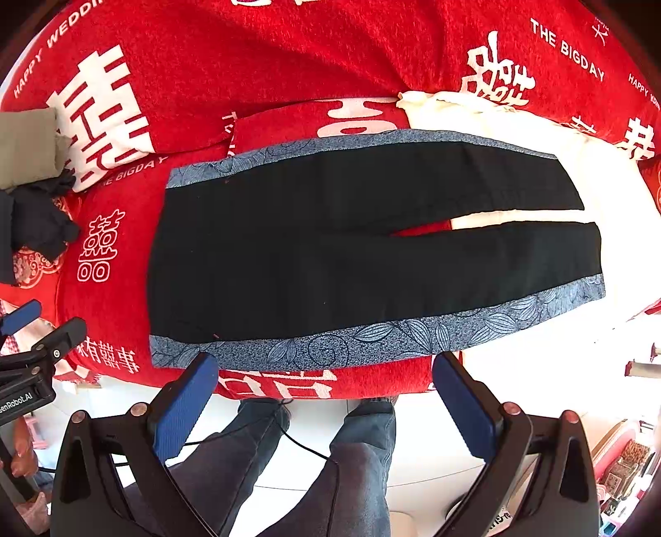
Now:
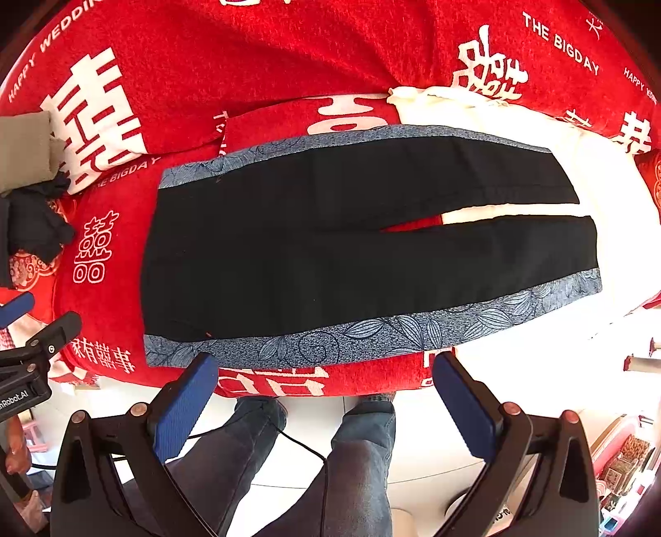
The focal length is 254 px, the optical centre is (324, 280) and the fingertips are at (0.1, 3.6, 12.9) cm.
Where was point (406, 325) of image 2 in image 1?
[415, 329]
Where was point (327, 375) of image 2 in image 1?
[335, 378]
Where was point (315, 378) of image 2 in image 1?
[323, 381]
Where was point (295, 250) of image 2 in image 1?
[304, 253]
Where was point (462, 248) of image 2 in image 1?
[469, 253]
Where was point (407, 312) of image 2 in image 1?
[416, 316]
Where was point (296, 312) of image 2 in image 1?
[305, 315]
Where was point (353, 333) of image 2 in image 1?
[363, 336]
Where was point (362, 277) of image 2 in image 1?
[372, 281]
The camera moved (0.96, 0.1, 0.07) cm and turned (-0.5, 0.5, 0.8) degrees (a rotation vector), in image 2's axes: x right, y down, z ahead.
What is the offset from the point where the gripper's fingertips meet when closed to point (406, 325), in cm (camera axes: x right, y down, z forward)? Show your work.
In image 1: (415, 329)
Lens distortion: small
Corrected for the turn = (415, 329) rotated by (0.5, -0.5, -0.8) degrees = (413, 325)
Shift in x = 413 - 406 = 7 px, too small to triangulate
Depth: about 28.9 cm
Right of the camera: about 9.8 cm
Down from the camera: about 5.3 cm
From the fingertips = (right, down, depth) - fingertips = (9.8, 5.3, 28.9) - (0.1, 3.6, 12.9) = (9.7, 1.7, 16.0) cm
Would the fingertips close on that exact spot? no
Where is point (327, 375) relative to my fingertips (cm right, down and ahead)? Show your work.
In image 1: (335, 378)
Lens distortion: small
Corrected for the turn = (335, 378) rotated by (0.5, -0.5, -0.8) degrees = (334, 375)
Shift in x = 334 - 327 = 7 px, too small to triangulate
Depth: about 32.8 cm
Right of the camera: about 0.5 cm
Down from the camera: about 12.8 cm
From the fingertips = (right, down, depth) - fingertips = (0.5, 12.8, 32.8) - (0.1, 3.6, 12.9) = (0.4, 9.2, 19.9) cm
Would the fingertips close on that exact spot? no
